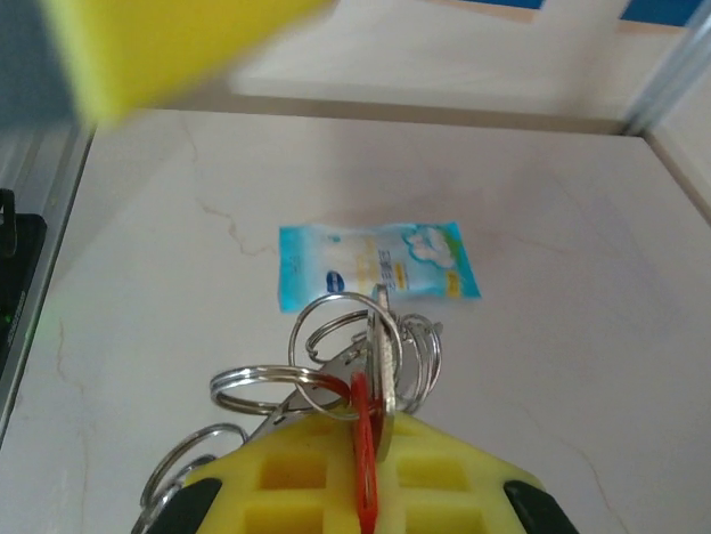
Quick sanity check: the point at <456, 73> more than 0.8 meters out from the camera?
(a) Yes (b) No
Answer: (b)
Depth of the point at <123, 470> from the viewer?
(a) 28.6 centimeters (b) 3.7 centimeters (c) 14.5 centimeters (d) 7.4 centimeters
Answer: (a)
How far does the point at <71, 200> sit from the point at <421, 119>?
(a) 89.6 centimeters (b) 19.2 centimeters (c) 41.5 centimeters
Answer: (c)
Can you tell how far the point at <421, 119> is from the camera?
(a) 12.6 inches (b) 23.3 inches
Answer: (b)
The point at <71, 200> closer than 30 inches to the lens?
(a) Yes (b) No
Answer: (a)
